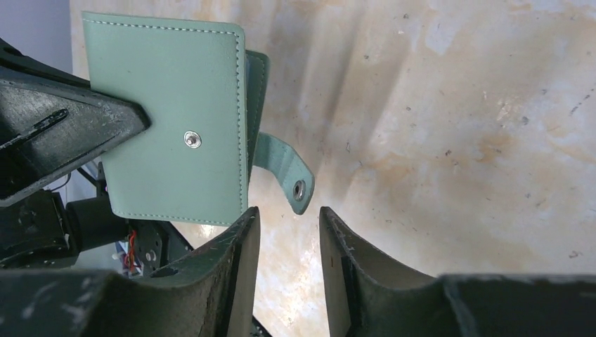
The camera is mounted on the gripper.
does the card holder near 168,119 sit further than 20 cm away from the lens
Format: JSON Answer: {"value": false}
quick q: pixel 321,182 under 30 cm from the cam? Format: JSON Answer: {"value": true}
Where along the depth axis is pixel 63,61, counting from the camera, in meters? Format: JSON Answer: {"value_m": 0.516}
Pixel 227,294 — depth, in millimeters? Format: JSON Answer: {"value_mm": 70}
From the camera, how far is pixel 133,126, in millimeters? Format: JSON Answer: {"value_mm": 141}
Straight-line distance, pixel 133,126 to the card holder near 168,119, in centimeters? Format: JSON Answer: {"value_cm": 1.6}
